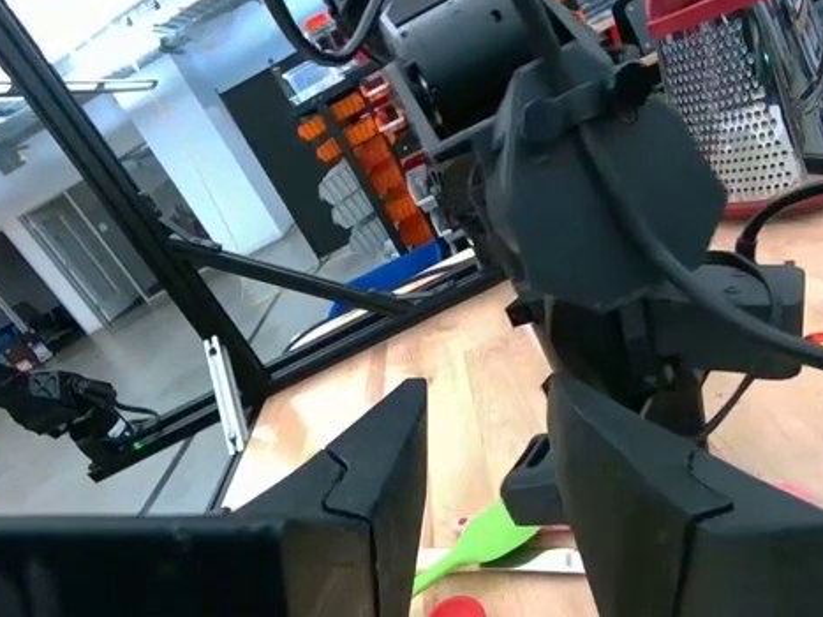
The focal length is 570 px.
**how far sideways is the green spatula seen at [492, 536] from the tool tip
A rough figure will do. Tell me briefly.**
About 3 centimeters right.

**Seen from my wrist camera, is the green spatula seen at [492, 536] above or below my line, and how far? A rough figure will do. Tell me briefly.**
Offset is 20 centimeters down.

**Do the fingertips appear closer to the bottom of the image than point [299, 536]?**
No.

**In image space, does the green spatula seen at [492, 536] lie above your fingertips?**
No.

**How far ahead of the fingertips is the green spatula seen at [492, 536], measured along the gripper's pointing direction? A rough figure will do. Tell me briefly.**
Looks like 18 centimeters.

